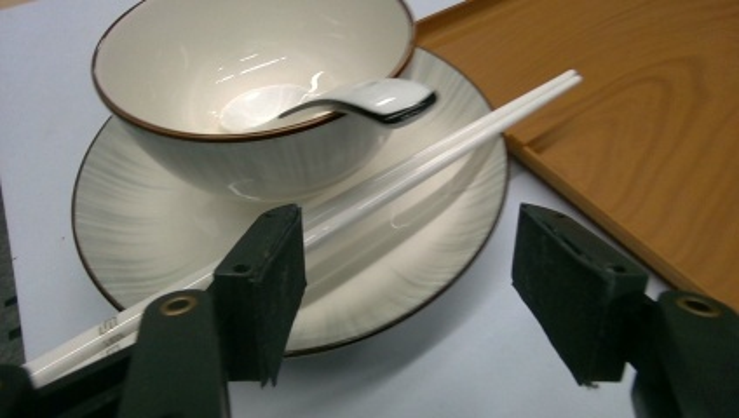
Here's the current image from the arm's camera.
camera range to the white ceramic spoon at (366, 96) = 9.4 cm
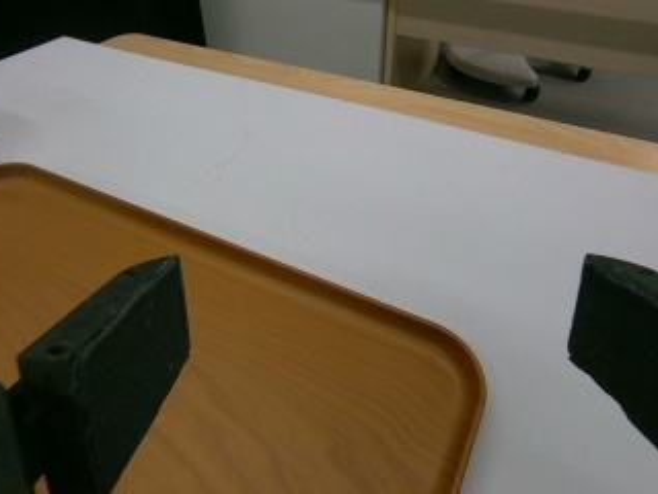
camera range to the tray at (212, 340) = 23.1 cm
